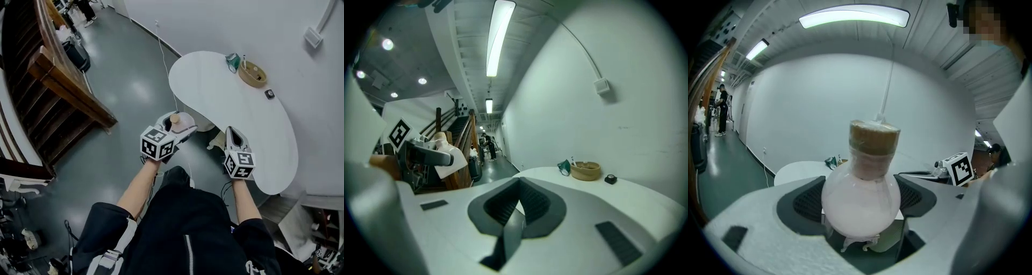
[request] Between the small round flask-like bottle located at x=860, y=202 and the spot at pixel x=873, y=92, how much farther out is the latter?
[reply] Relative to the small round flask-like bottle located at x=860, y=202, the spot at pixel x=873, y=92 is further back by 77.0 cm.
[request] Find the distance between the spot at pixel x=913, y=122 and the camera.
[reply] From the look of it, the spot at pixel x=913, y=122 is 80.1 cm from the camera.
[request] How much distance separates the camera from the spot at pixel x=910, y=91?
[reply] The z-distance from the camera to the spot at pixel x=910, y=91 is 80.1 cm.
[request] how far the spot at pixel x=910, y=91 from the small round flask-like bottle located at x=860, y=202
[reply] Going straight from the spot at pixel x=910, y=91 to the small round flask-like bottle located at x=860, y=202 covers 113.4 cm.
